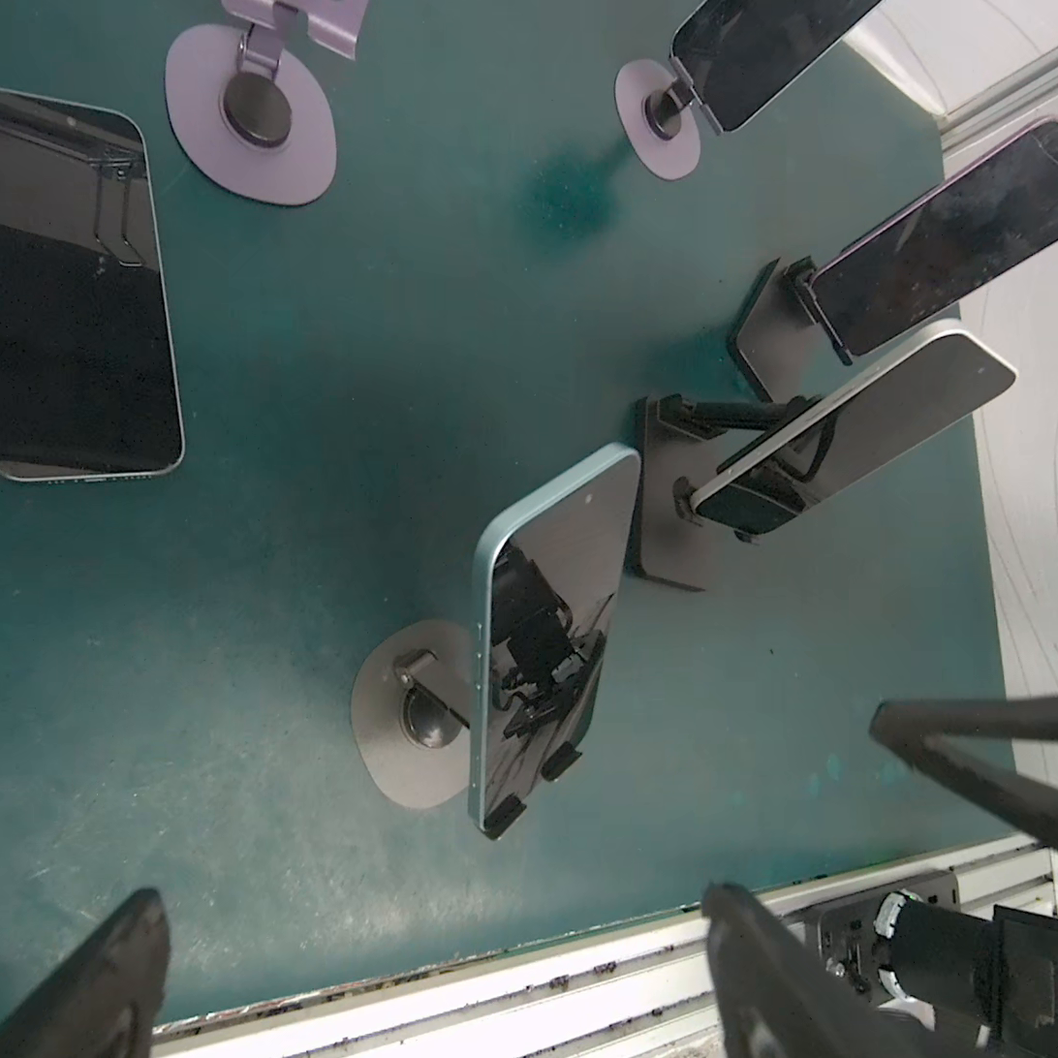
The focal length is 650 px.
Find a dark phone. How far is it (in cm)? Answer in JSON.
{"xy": [1023, 196], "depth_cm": 40.2}
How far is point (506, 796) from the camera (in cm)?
26.2
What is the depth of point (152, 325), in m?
0.282
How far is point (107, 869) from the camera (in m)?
0.254
